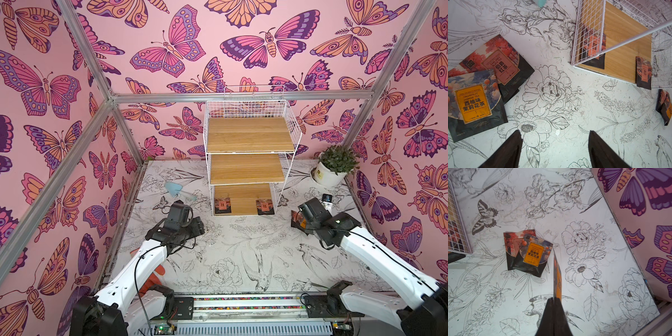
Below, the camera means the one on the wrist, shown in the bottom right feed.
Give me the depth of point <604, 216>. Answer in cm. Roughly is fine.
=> Approximately 31 cm.
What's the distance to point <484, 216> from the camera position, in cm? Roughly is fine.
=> Roughly 23 cm from the viewpoint.
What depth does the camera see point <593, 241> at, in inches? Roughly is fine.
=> Point <593, 241> sits about 11 in away.
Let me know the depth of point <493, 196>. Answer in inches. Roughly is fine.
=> Approximately 10 in.
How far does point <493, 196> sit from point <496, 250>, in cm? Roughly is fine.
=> Estimated: 14 cm.
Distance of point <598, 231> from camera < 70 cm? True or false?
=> true
